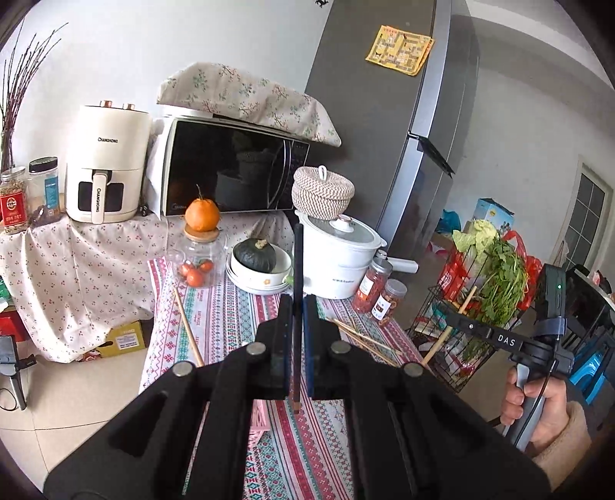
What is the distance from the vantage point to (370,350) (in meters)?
0.475

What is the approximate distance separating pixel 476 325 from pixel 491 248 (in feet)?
1.194

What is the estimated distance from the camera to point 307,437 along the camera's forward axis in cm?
27.0

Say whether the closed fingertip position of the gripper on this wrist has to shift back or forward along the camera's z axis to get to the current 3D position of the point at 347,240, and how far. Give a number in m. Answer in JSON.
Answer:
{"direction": "forward", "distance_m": 0.415}

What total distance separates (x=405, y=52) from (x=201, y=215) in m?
0.878

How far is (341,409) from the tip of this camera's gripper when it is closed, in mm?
331

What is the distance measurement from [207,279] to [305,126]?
20.37 inches

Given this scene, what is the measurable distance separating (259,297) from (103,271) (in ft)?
1.461

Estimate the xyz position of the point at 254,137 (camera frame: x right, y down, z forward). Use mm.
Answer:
(-116, -285, 593)

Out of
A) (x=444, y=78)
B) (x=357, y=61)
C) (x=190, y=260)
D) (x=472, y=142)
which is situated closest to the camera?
(x=190, y=260)

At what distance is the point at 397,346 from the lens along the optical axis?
505mm

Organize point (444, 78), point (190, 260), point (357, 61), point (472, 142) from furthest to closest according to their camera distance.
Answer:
point (472, 142)
point (357, 61)
point (444, 78)
point (190, 260)

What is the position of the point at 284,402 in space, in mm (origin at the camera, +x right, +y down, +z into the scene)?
(-21, 263, 322)

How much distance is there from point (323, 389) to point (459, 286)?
0.651m

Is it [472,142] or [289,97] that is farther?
[472,142]

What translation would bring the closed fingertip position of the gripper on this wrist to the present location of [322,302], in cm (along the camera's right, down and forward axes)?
(6.7, 12.2, 47.6)

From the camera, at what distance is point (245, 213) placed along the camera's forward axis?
754 mm

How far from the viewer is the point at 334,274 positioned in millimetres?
571

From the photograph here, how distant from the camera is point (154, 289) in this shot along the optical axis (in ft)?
1.840

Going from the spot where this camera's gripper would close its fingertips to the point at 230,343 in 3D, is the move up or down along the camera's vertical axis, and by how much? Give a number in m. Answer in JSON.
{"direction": "down", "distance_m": 0.156}

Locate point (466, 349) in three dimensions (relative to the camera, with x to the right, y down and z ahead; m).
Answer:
(0.435, 0.274, 0.445)

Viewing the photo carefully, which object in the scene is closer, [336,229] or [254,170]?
[336,229]

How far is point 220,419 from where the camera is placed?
0.046m

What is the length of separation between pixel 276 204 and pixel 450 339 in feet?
2.314

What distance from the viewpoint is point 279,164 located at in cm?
70.6

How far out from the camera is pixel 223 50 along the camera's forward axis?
0.638 m

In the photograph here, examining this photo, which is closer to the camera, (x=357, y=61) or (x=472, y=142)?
(x=357, y=61)
